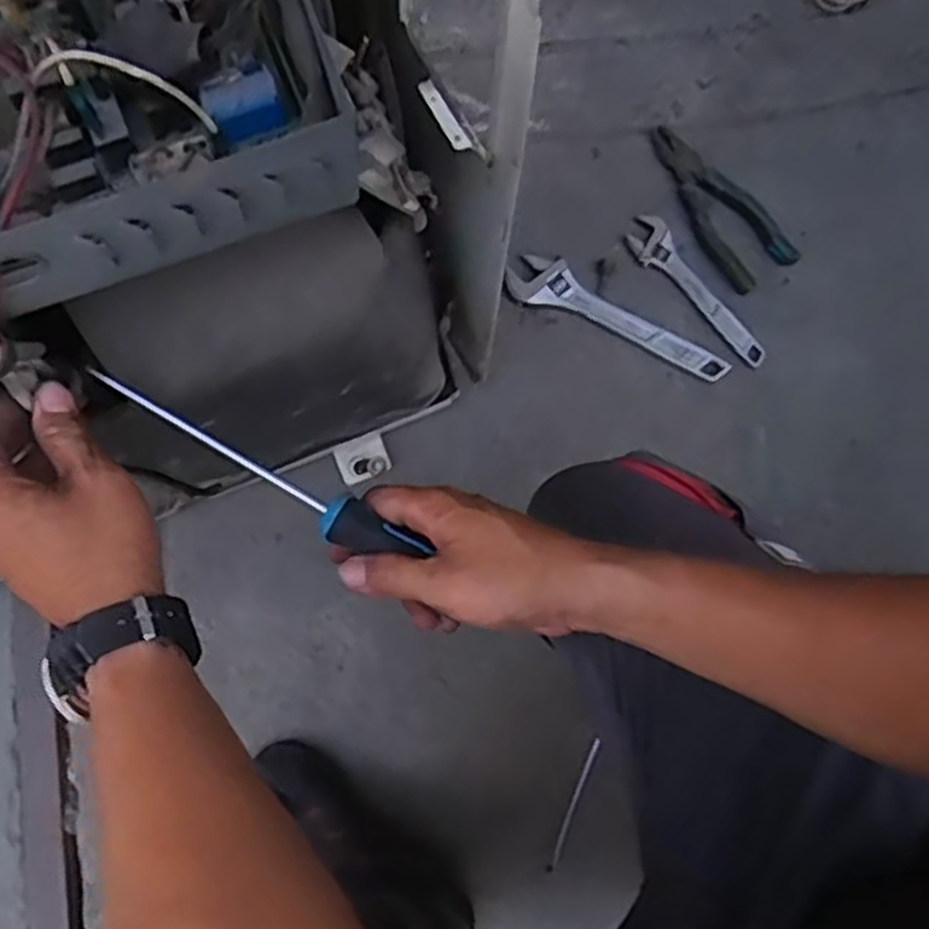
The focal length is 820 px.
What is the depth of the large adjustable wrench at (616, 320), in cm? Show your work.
Edges: (506, 270), (730, 365)
Real size parallel to the image plane ≈ 25.1 cm
Size in pixels = sqrt((730 - 506)^2 + (365 - 270)^2) = 243 px
Depth = focal length * real size / size in pixels = 820 * 25.1 / 243 = 84.7 cm
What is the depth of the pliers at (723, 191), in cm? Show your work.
Edges: (651, 145), (755, 280)
Real size parallel to the image plane ≈ 17.9 cm
Size in pixels = sqrt((755 - 651)^2 + (280 - 145)^2) = 170 px
Depth = focal length * real size / size in pixels = 820 * 17.9 / 170 = 86.3 cm
